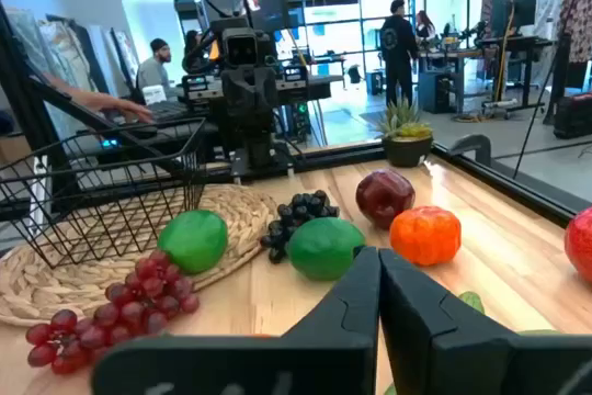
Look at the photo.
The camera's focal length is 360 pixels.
Please estimate how far the green lime at x=192, y=240 lies ahead of the gripper tips along its pointing axis.
A. 241 mm
B. 459 mm
A
I'm aiming for the green lime at x=192, y=240: left or right from here?
A. right
B. left
B
Is the dark apple at x=385, y=196 positioned to the left or right of the gripper in this frame?
A. left
B. right
B
From where this photo was taken, how far away is the dark apple at x=385, y=196?
A. 454 mm
B. 720 mm
C. 1142 mm
A
